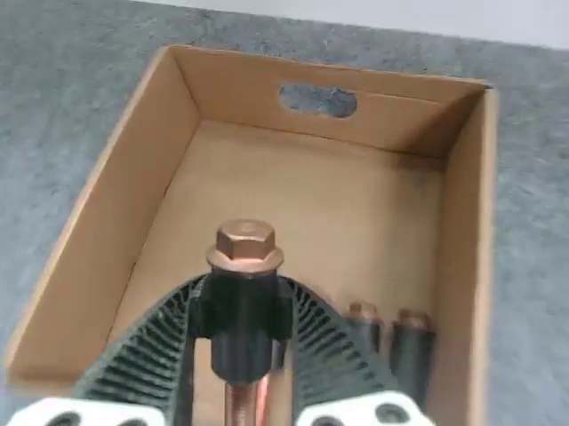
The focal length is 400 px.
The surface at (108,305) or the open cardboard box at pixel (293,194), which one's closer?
the surface at (108,305)
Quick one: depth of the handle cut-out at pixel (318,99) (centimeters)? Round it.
around 31 cm
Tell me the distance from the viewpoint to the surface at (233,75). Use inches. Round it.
around 10 in
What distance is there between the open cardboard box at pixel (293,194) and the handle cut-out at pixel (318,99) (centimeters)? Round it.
around 9 cm
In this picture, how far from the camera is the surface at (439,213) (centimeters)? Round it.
around 25 cm
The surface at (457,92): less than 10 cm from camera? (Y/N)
N
